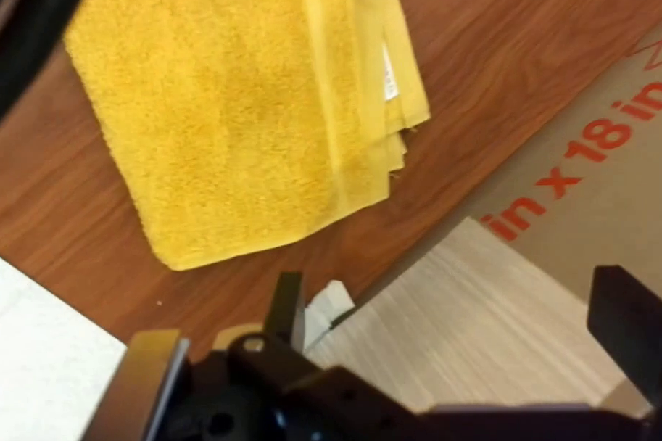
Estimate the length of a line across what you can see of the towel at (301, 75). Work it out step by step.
True size: about 16.6 cm
Edges: (102, 129), (410, 47)
Size in pixels = sqrt((410 - 102)^2 + (129 - 47)^2) = 319 px
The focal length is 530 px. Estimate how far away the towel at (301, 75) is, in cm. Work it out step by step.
Depth = focal length * true size / size in pixels = 530 * 16.6 / 319 = 27.6 cm
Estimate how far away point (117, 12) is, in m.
0.248
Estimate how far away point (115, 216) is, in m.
0.293
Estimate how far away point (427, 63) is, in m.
0.317
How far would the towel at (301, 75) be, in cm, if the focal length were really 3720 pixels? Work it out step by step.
Depth = focal length * true size / size in pixels = 3720 * 16.6 / 319 = 193.6 cm
